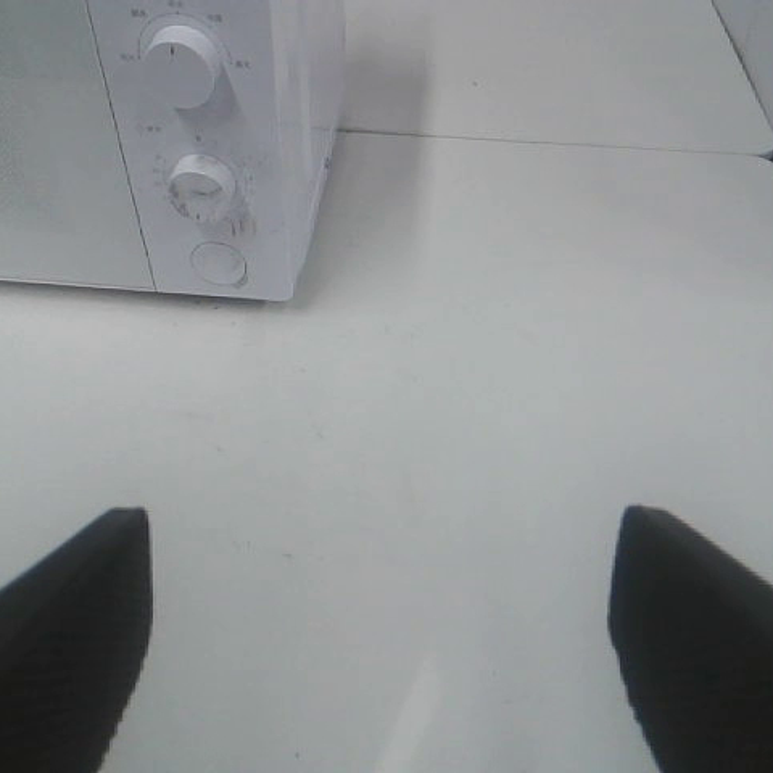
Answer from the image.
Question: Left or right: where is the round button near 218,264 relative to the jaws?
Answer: Left

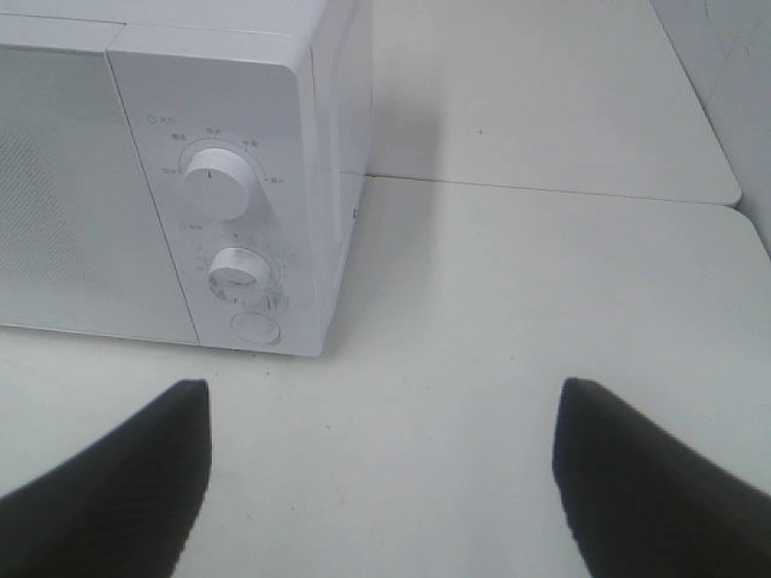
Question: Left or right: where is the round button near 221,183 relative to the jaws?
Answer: Left

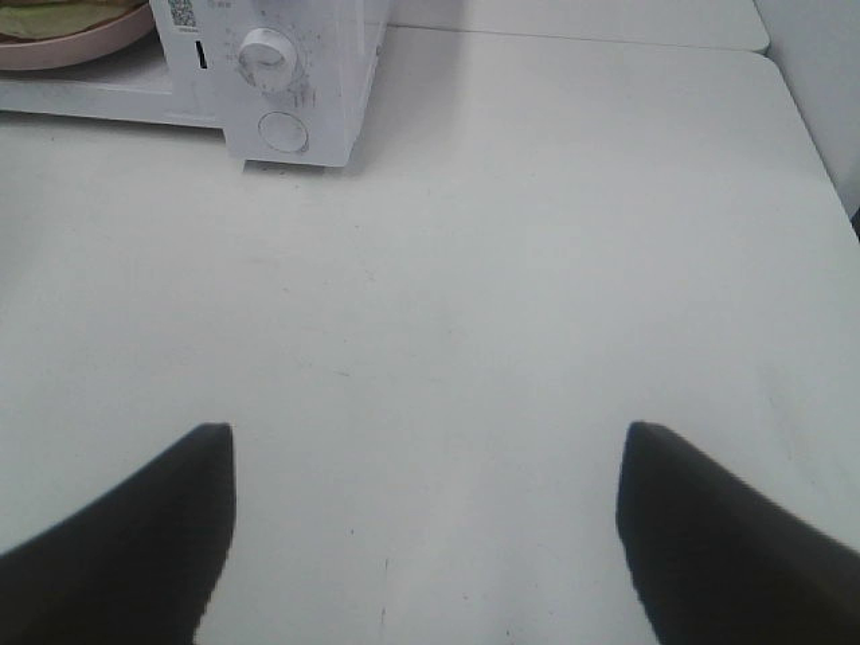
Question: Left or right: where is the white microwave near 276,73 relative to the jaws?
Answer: Left

